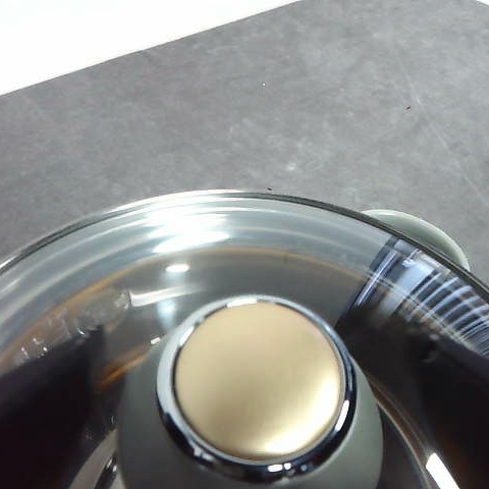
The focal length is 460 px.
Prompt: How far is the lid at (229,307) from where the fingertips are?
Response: 0.018 m

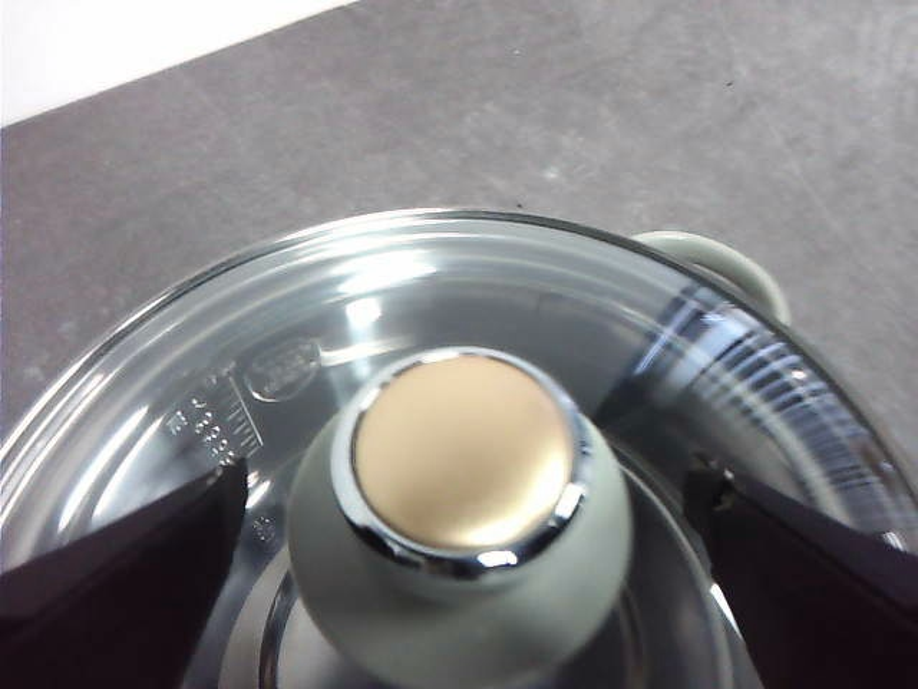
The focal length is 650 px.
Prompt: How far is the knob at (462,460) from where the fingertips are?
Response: 0.016 m

